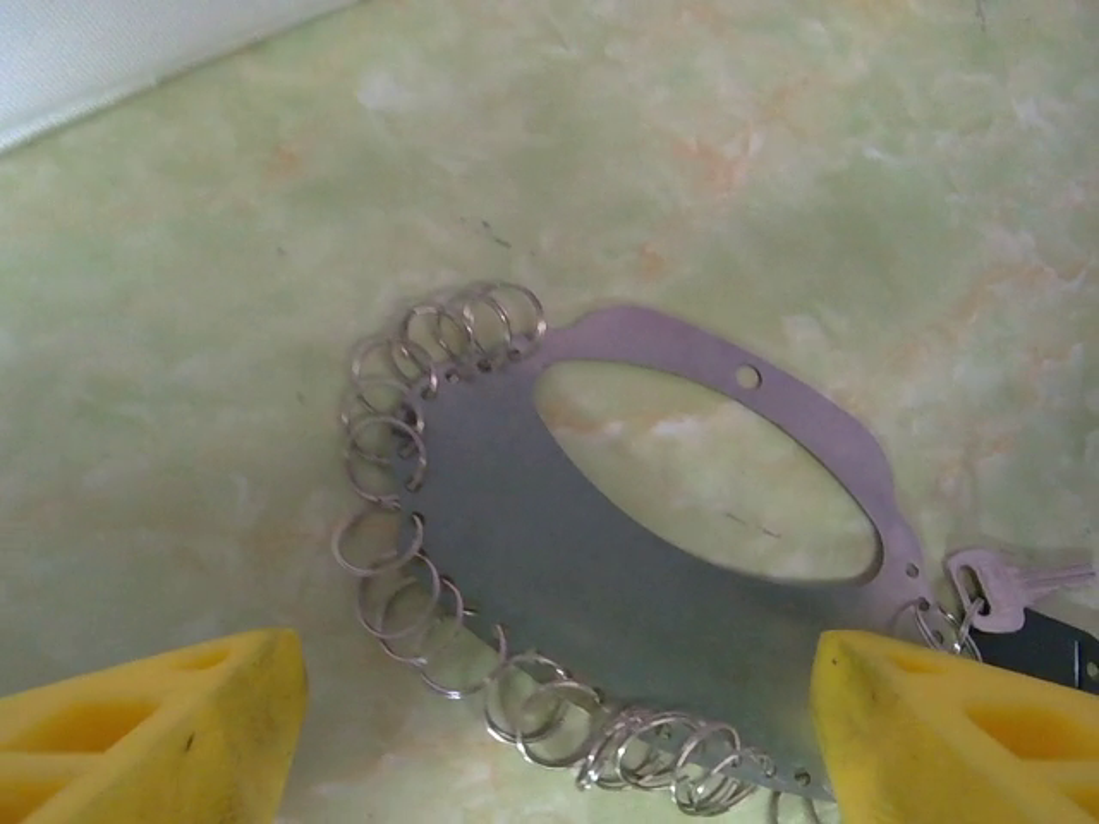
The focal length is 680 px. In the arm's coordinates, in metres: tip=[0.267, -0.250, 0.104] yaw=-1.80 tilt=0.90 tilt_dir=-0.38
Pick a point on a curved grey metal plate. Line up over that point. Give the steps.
Curved grey metal plate: pixel (670, 630)
Spot straight below the gripper: (496, 646)
Error right in the image ≈ 0.048 m
Error up in the image ≈ 0.005 m
Image right, in the arm's axes = (cos(yaw), sin(yaw)) = (cos(-1.80), sin(-1.80)) = (-0.227, -0.974)
Image up, in the arm's axes = (-sin(yaw), cos(yaw)) = (0.974, -0.227)
Move = error right × image right + error up × image up = 0.048 × (-0.227, -0.974) + 0.005 × (0.974, -0.227) = (-0.006, -0.048) m
Target = tip + move = (0.267, -0.250) + (-0.006, -0.048) = (0.261, -0.298) m
Distance to move = √((-0.006)² + (-0.048)²) = 0.048 m
Lined up to begin with (within 0.02 m)? 0.048 ≥ 0.02, so no
